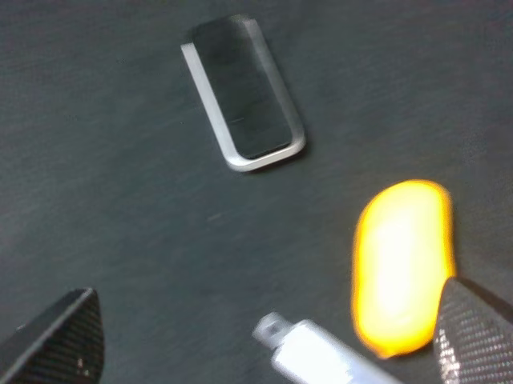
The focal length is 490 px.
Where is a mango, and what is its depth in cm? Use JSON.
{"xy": [403, 258], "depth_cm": 31.5}
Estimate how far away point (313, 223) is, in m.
0.374
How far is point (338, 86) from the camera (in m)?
0.404
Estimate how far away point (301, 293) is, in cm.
36.1
